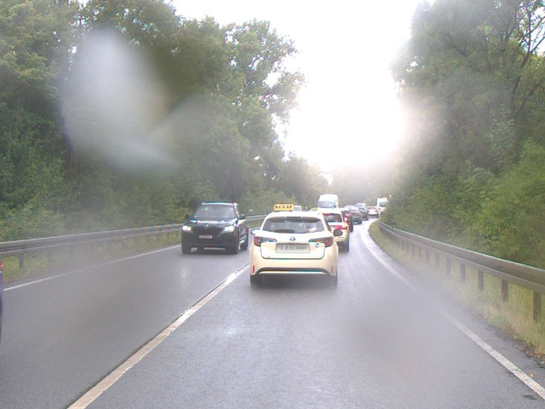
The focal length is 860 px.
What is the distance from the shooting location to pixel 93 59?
35251 mm

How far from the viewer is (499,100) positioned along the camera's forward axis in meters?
33.8

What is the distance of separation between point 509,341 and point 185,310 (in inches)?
200

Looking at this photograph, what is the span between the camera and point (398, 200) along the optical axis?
57.2 meters

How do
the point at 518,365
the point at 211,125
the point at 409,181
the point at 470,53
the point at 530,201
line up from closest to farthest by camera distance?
1. the point at 518,365
2. the point at 530,201
3. the point at 470,53
4. the point at 409,181
5. the point at 211,125

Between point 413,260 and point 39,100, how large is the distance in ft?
52.1

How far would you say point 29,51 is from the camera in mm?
30745

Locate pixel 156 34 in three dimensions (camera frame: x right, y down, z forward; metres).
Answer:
(-5.42, -7.62, 40.55)

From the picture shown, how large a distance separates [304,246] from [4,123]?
1744cm

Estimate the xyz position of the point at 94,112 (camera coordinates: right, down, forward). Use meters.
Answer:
(-7.23, -3.56, 35.24)

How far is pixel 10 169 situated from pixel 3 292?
21755 mm

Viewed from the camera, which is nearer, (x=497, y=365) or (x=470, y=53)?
(x=497, y=365)

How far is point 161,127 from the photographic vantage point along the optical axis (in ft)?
151

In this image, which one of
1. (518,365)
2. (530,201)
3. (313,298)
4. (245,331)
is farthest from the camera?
(530,201)

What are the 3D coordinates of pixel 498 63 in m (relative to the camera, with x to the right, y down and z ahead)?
(9.83, -5.84, 36.77)

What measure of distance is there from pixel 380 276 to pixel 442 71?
1246 cm

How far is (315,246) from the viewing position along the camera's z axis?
1610cm

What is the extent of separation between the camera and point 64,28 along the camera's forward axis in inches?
1294

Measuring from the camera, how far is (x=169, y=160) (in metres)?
53.6

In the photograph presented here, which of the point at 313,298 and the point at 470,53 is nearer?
the point at 313,298

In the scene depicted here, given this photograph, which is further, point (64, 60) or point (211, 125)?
point (211, 125)

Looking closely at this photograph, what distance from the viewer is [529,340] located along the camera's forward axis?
9.52 meters

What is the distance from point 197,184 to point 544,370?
5239cm
